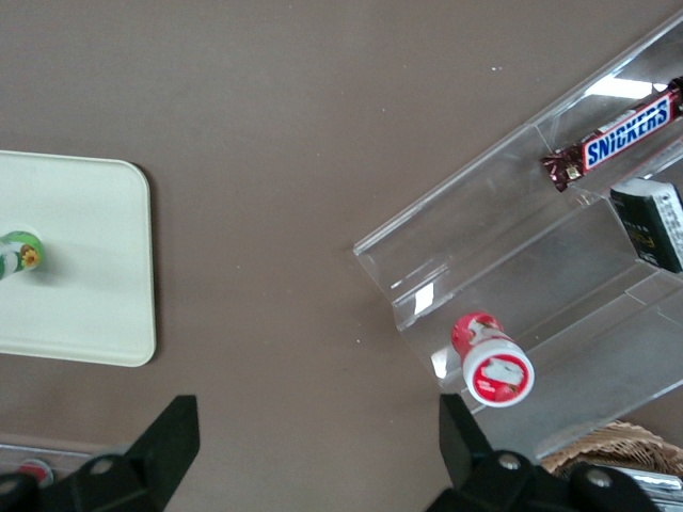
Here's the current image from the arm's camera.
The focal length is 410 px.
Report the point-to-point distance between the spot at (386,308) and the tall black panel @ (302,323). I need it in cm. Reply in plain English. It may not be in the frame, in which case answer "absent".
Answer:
absent
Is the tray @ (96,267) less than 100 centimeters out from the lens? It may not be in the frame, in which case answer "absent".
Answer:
yes
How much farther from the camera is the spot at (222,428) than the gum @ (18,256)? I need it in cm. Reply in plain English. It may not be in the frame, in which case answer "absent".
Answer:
Taking the gum @ (18,256) as the reference, the spot at (222,428) is farther away by 8.4 centimeters.
